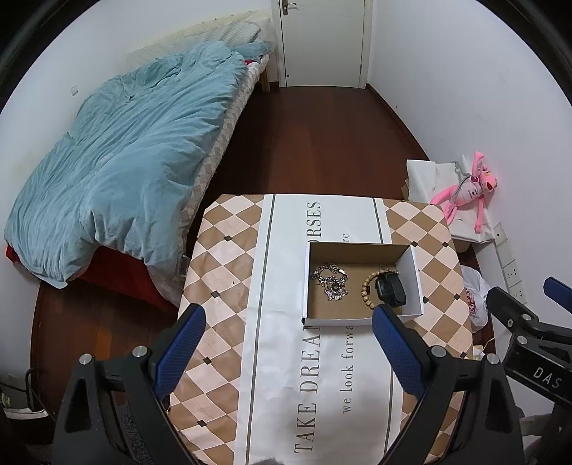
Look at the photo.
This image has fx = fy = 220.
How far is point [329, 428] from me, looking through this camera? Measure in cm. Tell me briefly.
About 24.9 centimeters.
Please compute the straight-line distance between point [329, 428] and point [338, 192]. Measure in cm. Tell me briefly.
Roughly 103.4 centimeters.
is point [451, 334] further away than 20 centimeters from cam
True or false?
true
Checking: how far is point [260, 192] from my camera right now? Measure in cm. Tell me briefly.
112.2 centimeters.
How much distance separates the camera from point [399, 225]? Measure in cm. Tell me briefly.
Around 43.2 centimeters.
